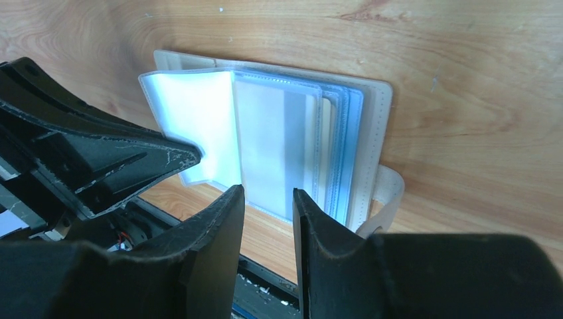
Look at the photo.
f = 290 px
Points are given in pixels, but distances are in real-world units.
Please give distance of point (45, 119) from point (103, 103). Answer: It's about 144 mm.
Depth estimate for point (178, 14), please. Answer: About 177 mm from the camera.
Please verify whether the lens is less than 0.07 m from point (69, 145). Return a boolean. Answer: False
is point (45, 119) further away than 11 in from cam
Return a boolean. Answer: False
